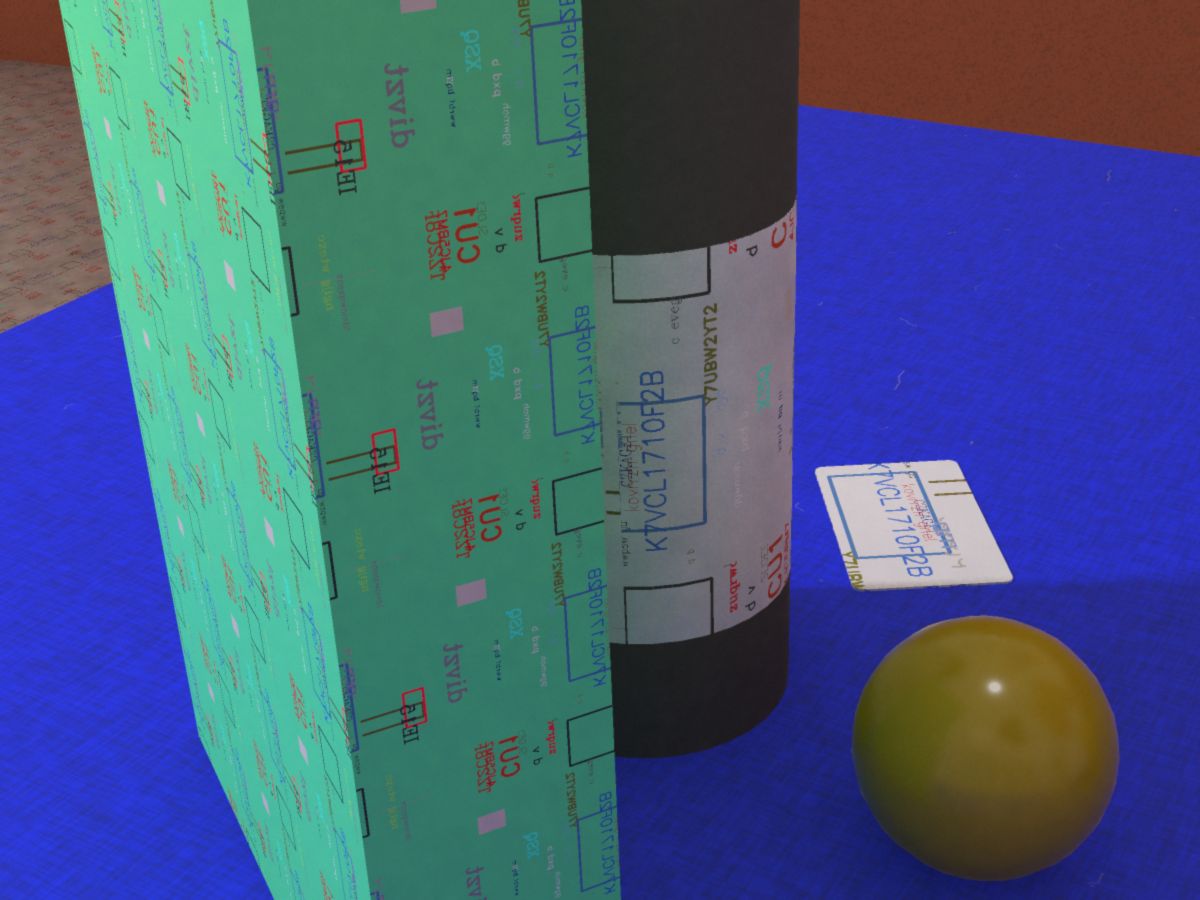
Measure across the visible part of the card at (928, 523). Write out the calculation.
Actual span ≈ 5.4 cm
Opposite edges: (833, 529), (985, 521)
Span in the image = √((985 − 833)² + (529 − 521)²) = 152 px
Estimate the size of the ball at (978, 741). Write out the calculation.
Actual span ≈ 6.5 cm
Opposite edges: (889, 652), (1080, 843)
Span in the image = √((1080 − 889)² + (843 − 652)²) = 270 px
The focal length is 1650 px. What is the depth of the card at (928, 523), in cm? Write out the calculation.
Distance = focal length × actual span ÷ span in the image = 1650 × 5.4 ÷ 152 = 58.6 cm
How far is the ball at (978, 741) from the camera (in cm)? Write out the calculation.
Distance = focal length × actual span ÷ span in the image = 1650 × 6.5 ÷ 270 = 39.7 cm
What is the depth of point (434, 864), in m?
0.314
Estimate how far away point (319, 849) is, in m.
0.349
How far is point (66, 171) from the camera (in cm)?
406.4
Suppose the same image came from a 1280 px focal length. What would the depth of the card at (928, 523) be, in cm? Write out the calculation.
Distance = focal length × actual span ÷ span in the image = 1280 × 5.4 ÷ 152 = 45.5 cm
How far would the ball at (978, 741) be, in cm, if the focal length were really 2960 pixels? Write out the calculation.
Distance = focal length × actual span ÷ span in the image = 2960 × 6.5 ÷ 270 = 71.3 cm
